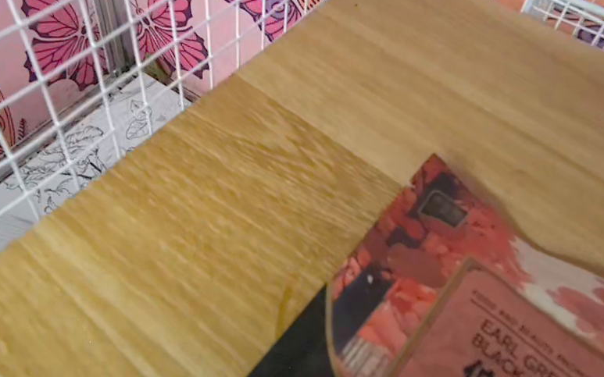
Which is nearest the camera out of the point at (553, 55) and the point at (420, 154)?
Options: the point at (553, 55) | the point at (420, 154)
the point at (420, 154)
Which is nearest the camera out of the point at (142, 161) and the point at (383, 374)?
Options: the point at (383, 374) | the point at (142, 161)
the point at (383, 374)
Which is nearest the camera out of the point at (505, 322) and the point at (202, 166)?
Options: the point at (202, 166) | the point at (505, 322)
the point at (505, 322)
Tell me the distance between the camera and the point at (361, 335).
Options: 40.6 cm | 11.2 cm | 77.3 cm | 21.3 cm
11.2 cm
dist the point at (383, 374) to the point at (142, 161)?
Options: 20.6 cm | 33.6 cm | 7.8 cm | 12.6 cm
7.8 cm
how far between the point at (505, 322) and the point at (420, 154)
Options: 5.0 cm | 10.9 cm
5.0 cm
